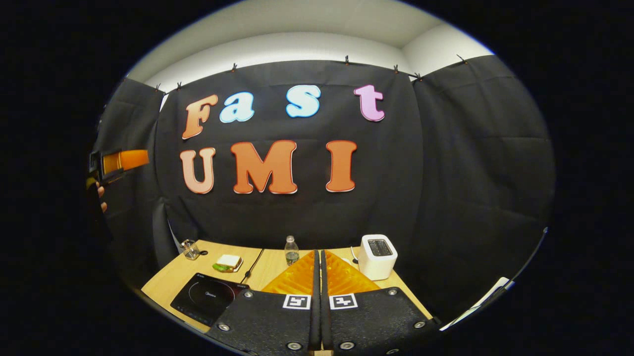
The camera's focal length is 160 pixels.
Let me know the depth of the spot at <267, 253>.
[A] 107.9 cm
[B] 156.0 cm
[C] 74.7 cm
C
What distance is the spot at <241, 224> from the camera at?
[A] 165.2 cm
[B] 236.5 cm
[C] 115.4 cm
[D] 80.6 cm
D
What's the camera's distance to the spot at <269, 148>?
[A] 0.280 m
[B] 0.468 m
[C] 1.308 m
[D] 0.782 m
D
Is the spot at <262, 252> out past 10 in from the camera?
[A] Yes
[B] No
A
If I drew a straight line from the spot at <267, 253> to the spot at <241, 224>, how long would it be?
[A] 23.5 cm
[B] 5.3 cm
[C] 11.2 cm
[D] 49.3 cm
A
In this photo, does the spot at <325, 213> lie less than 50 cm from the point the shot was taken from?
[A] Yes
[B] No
B
